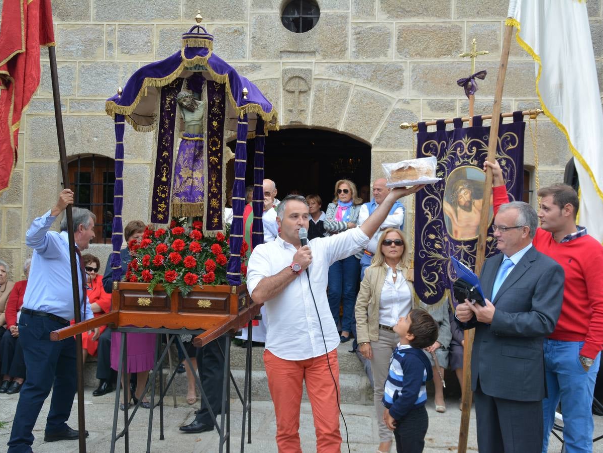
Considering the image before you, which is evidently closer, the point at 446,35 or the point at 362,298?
the point at 362,298

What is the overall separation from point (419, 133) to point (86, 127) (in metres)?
4.28

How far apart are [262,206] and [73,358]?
209cm

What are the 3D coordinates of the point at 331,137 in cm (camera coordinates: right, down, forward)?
(55, -163, 1164)

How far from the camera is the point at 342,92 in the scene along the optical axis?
25.3 ft

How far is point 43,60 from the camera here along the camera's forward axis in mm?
8074

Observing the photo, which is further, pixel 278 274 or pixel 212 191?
pixel 212 191

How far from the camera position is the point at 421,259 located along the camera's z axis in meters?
5.92

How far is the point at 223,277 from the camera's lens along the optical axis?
4.66 m

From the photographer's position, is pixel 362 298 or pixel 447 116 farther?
pixel 447 116

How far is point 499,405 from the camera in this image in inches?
140

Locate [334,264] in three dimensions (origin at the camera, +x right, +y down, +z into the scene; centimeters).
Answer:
(37, 43, 719)

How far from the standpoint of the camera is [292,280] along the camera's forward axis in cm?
390

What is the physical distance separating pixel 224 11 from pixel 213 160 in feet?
11.5

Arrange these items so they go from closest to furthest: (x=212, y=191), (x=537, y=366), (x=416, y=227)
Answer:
1. (x=537, y=366)
2. (x=212, y=191)
3. (x=416, y=227)

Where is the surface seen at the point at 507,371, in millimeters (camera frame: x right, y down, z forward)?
(1139, 798, 3491)

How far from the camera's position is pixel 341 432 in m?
5.89

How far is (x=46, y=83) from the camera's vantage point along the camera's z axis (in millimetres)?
7982

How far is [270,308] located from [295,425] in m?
0.75

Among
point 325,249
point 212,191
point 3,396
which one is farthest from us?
point 3,396

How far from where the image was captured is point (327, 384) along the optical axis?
3966 millimetres

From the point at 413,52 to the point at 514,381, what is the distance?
5084 mm

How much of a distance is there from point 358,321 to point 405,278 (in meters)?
0.58
